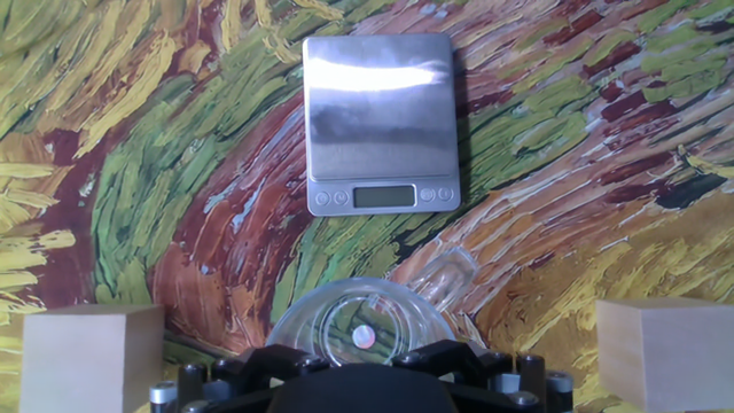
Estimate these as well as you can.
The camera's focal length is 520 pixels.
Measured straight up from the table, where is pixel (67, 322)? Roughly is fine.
56 millimetres.
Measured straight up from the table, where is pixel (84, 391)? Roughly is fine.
56 millimetres.
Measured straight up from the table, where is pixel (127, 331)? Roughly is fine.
53 millimetres.
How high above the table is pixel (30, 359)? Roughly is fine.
56 millimetres.
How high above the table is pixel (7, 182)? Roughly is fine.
0 millimetres.
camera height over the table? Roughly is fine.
362 millimetres.
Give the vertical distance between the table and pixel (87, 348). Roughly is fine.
56 millimetres.
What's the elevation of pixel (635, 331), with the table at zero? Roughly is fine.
47 millimetres.
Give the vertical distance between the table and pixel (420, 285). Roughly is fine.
0 millimetres.
